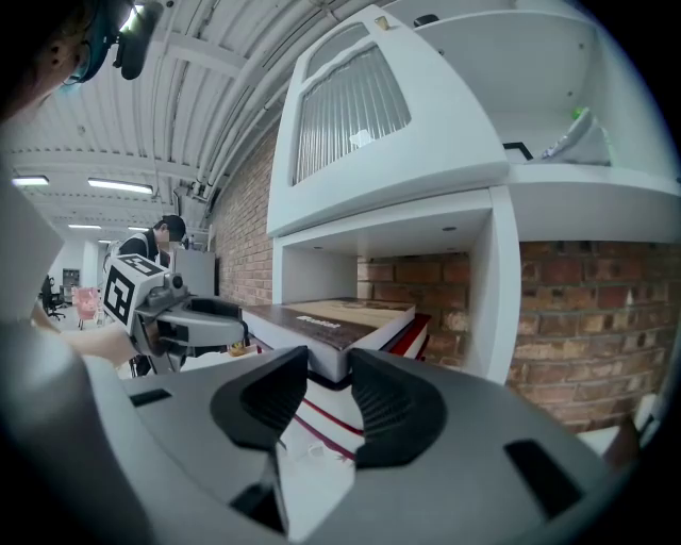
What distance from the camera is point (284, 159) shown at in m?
0.226

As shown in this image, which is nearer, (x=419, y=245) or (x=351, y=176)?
(x=351, y=176)

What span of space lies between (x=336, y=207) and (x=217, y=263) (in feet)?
7.929

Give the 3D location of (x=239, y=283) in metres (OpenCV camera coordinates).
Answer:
(-0.813, 0.096, 1.289)

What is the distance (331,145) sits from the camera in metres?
0.166

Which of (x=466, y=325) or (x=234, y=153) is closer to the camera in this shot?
(x=466, y=325)

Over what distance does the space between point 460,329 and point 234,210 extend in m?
1.970

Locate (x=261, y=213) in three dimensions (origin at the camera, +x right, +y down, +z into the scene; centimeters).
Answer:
(-49.7, -40.9, 102.1)

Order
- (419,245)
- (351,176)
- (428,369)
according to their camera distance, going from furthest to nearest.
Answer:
(419,245) → (351,176) → (428,369)

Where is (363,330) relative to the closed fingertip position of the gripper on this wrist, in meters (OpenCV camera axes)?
(0.030, -0.009, 0.012)

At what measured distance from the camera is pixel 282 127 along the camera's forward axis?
9.65 inches

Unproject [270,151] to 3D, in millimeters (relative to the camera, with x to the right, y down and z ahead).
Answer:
(-477, -925, 1015)

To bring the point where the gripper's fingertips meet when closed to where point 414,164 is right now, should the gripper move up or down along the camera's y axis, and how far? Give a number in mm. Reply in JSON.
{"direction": "up", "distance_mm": 134}

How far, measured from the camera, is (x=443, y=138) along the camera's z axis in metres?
0.083

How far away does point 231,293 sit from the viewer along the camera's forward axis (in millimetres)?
1483

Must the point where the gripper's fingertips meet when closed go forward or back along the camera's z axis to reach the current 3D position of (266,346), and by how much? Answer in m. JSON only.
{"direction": "forward", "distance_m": 0.023}

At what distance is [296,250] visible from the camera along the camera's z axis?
266 mm

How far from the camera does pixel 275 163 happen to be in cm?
24.9

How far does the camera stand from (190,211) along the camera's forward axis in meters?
2.594

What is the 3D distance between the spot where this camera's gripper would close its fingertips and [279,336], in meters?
0.039

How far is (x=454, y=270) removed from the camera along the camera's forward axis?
33.1cm

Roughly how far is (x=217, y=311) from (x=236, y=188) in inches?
75.03

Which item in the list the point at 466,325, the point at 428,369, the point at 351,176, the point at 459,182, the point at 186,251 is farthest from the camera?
the point at 186,251

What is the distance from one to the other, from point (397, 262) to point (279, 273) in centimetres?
31.9

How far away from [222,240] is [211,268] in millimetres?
406

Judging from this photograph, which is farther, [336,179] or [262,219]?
[262,219]

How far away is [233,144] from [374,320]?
210.5 centimetres
